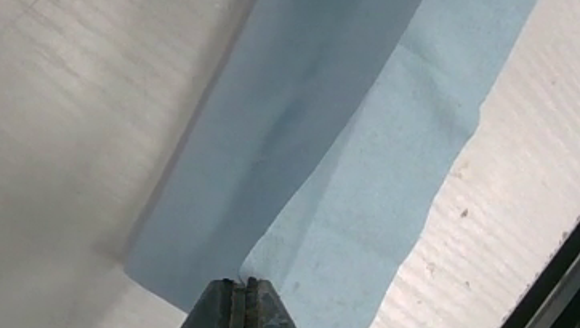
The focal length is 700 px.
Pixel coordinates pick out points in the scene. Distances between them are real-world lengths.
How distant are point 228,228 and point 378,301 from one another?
56 millimetres

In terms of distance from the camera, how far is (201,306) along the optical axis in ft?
0.397

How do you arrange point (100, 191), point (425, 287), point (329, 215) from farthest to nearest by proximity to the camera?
1. point (425, 287)
2. point (329, 215)
3. point (100, 191)

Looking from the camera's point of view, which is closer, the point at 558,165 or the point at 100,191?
the point at 100,191

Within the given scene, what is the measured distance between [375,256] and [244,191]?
0.158 feet

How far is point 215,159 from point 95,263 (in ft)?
0.130

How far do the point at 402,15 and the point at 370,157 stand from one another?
0.039 meters

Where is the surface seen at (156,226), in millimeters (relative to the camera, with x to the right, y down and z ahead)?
(-34, 16, 173)

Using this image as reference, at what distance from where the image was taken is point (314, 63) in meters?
0.182

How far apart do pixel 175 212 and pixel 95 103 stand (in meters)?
0.034

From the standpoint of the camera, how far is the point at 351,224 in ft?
0.649

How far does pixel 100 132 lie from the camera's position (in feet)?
0.537

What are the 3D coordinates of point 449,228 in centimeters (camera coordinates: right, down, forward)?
(4.8, 2.0, 21.4)

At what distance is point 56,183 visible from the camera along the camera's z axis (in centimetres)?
16.2

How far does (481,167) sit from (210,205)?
0.087m

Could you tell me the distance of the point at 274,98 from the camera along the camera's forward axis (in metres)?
0.179

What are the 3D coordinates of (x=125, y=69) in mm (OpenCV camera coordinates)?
(-39, -22, 164)

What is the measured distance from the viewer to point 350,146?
0.193 m

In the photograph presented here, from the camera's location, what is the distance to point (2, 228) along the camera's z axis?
0.519ft

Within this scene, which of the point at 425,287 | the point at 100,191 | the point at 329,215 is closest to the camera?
the point at 100,191

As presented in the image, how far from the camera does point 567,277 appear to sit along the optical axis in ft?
0.809

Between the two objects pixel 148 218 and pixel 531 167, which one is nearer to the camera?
pixel 148 218

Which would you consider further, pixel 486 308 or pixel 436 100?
pixel 486 308
